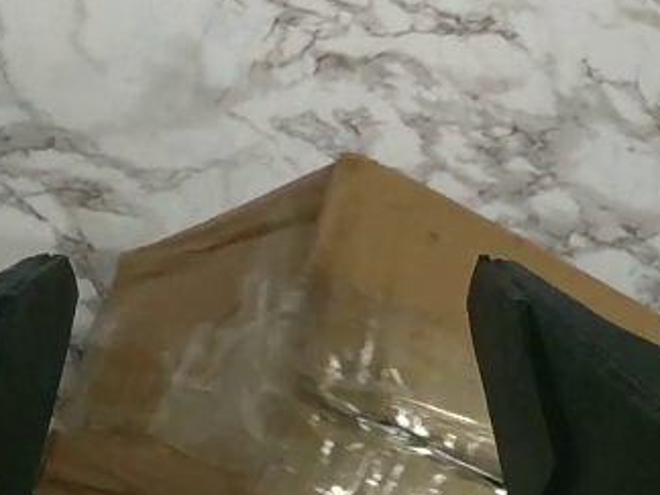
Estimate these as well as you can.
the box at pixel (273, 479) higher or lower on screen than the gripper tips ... lower
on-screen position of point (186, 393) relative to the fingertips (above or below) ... below
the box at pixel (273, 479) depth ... 18.4 centimetres
